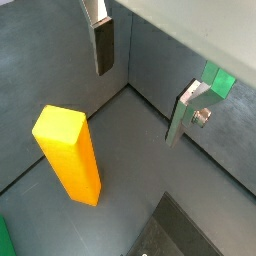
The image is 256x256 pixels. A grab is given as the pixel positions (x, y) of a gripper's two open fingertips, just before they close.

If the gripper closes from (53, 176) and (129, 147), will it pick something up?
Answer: No

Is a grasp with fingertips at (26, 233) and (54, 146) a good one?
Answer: No

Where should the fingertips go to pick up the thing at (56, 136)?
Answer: [[29, 160], [103, 133]]

